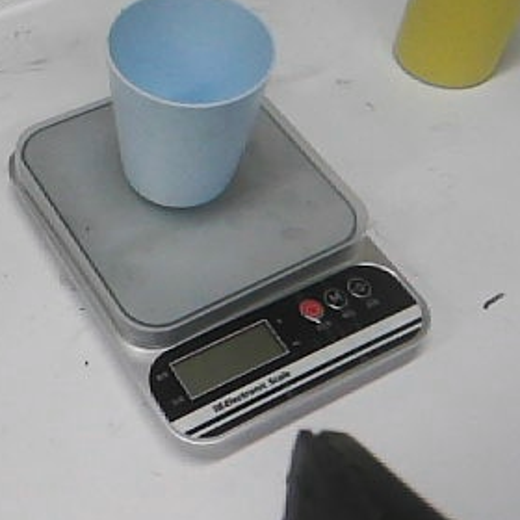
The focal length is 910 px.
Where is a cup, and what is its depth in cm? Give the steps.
Location: (192, 51)
Edge pixels: (112, 99), (260, 99)
Size in the image = 260 - 112 = 148 px
Physical size ≈ 6.5 cm
Distance from the camera = focal length * physical size / size in the image = 910 * 6.5 / 148 = 40.0 cm
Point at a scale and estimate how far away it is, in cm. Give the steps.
Location: (253, 305)
Edge pixels: (98, 317), (332, 173)
Size in the image = sqrt((332 - 98)^2 + (317 - 173)^2) = 275 px
Physical size ≈ 14.4 cm
Distance from the camera = focal length * physical size / size in the image = 910 * 14.4 / 275 = 47.7 cm
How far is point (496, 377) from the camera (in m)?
0.45
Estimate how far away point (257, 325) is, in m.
0.43
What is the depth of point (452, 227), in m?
0.50
